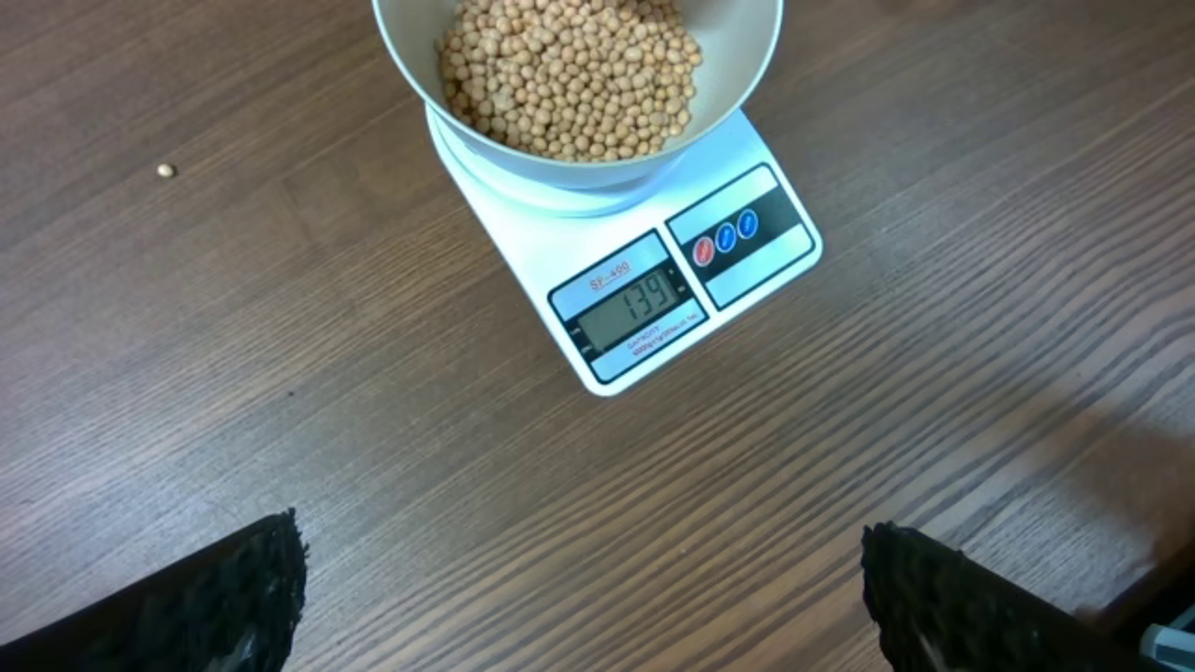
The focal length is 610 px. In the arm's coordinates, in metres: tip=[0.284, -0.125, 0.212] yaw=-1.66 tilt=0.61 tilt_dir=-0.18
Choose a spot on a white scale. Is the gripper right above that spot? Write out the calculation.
White scale: at (645, 260)
Spot straight below the gripper: (568, 466)
Offset right in the image ≈ 0.038 m
Offset up in the image ≈ 0.106 m
Image right, in the arm's axes = (cos(yaw), sin(yaw)) = (cos(-1.66), sin(-1.66)) = (-0.089, -0.996)
Image up, in the arm's axes = (-sin(yaw), cos(yaw)) = (0.996, -0.089)
Move = offset right · image right + offset up · image up = 0.038 · (-0.089, -0.996) + 0.106 · (0.996, -0.089) = (0.102, -0.047) m
New position = tip + move = (0.284, -0.125) + (0.102, -0.047) = (0.386, -0.172) m
Length of the move = √(0.102² + (-0.047)²) = 0.112 m
Lined up (within 0.02 m)? 0.112 ≥ 0.02, so no
